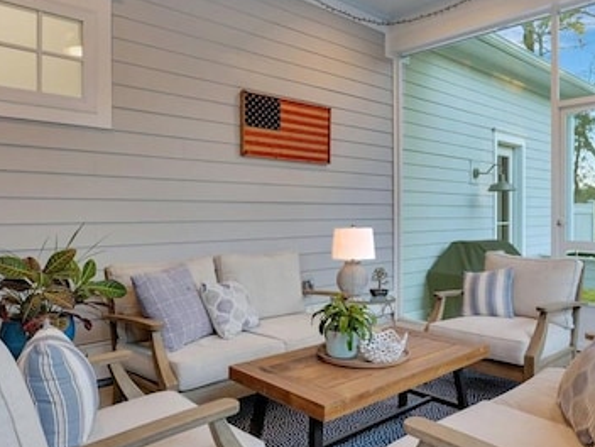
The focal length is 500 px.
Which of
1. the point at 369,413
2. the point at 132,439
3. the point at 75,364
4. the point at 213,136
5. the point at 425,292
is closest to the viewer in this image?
the point at 132,439

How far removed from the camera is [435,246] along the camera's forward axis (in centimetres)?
600

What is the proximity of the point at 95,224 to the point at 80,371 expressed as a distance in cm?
208

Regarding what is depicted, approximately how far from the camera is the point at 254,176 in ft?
14.6

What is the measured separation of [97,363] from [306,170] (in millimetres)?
2858

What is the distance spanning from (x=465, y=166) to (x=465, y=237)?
2.96ft

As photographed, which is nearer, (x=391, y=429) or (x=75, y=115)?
(x=391, y=429)

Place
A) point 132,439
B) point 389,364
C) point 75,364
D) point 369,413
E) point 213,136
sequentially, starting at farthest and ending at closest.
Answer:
point 213,136
point 369,413
point 389,364
point 75,364
point 132,439

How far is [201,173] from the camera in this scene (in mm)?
4141

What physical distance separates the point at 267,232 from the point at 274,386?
2404 mm

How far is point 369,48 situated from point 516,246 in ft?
11.4

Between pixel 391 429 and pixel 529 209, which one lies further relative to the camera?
pixel 529 209

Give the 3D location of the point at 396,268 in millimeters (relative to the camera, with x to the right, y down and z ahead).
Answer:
(1123, 502, 5591)

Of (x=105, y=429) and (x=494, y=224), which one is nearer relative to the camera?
(x=105, y=429)

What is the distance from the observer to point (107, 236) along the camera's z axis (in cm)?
368

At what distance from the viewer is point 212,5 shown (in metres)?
4.16

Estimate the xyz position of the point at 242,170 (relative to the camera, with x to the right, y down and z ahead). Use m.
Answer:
(-0.46, -0.46, 4.37)

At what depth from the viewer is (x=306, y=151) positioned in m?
4.76

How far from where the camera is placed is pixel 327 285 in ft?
16.4

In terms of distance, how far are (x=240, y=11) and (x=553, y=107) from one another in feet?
9.34

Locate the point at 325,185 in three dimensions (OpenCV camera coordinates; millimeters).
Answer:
(289, -375, 4957)

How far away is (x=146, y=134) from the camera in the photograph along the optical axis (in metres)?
3.84

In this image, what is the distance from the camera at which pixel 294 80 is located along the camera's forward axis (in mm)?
4703
